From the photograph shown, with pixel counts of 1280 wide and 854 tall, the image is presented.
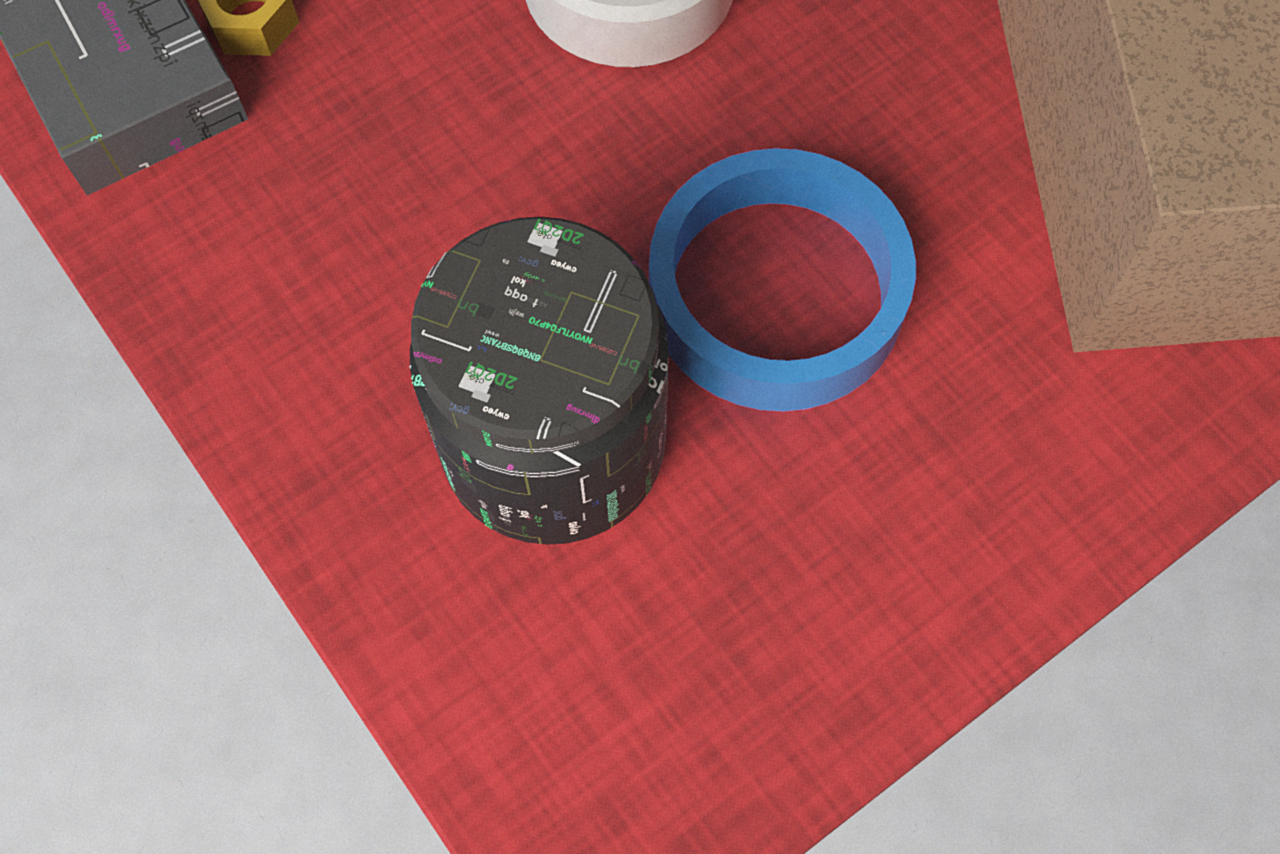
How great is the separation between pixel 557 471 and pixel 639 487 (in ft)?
0.191

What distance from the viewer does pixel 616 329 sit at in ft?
1.380

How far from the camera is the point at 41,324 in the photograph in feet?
4.885

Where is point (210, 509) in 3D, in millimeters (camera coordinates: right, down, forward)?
(-415, 80, 1413)

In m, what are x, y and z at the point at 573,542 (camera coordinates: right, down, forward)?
(-0.023, 0.039, 0.496)

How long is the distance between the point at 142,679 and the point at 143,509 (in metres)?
0.167

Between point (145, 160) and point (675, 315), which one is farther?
point (145, 160)

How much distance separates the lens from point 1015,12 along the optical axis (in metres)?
0.558

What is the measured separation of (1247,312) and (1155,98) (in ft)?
0.315

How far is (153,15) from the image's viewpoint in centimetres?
54.7

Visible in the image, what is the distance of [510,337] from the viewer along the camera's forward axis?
42.0 cm

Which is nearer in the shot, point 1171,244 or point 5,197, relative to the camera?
point 1171,244

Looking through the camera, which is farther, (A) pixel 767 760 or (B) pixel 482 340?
(A) pixel 767 760

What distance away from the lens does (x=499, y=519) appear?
475 millimetres

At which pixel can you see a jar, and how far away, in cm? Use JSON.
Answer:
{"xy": [542, 378], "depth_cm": 41.5}

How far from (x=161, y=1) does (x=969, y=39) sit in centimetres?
31.0

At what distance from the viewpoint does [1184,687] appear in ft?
4.406

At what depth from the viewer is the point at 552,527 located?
0.473 m
